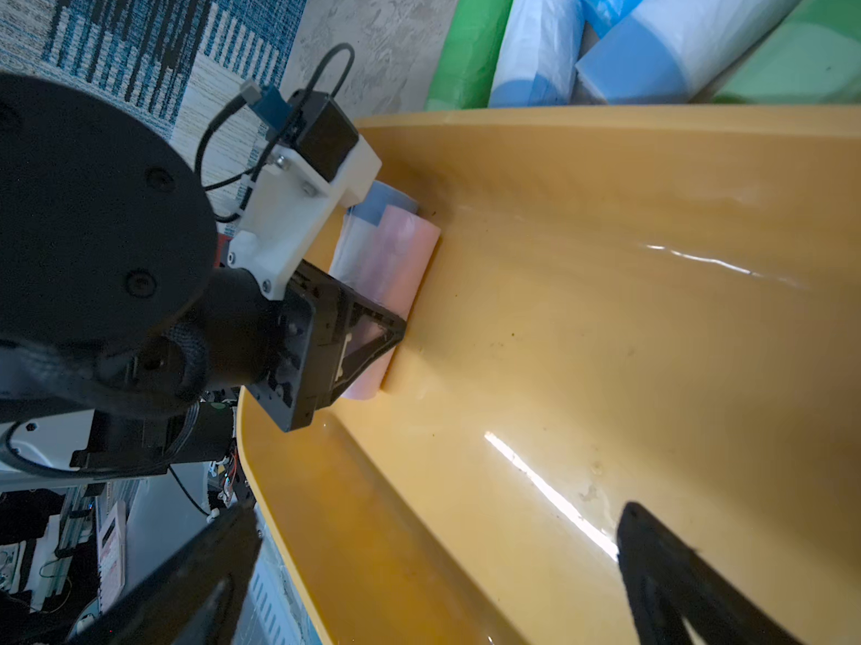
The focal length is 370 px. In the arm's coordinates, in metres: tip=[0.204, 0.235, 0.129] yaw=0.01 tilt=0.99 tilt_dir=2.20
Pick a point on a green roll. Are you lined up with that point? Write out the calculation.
Green roll: pixel (859, 42)
Going straight down, the gripper lands at: (597, 480)
Gap right in the picture ≈ 0.109 m
Gap up in the picture ≈ 0.133 m
Picture right, in the arm's axes = (cos(yaw), sin(yaw)) = (cos(0.01), sin(0.01)) = (1.000, 0.010)
Picture up, in the arm's axes = (-sin(yaw), cos(yaw)) = (-0.010, 1.000)
Move = gap right * picture right + gap up * picture up = 0.109 * (1.000, 0.010) + 0.133 * (-0.010, 1.000) = (0.108, 0.134) m
Goal = tip + move = (0.204, 0.235) + (0.108, 0.134) = (0.312, 0.369) m
Length of the move = sqrt(0.108^2 + 0.134^2) = 0.172 m
Lined up (within 0.02 m)? 0.172 >= 0.02, so no
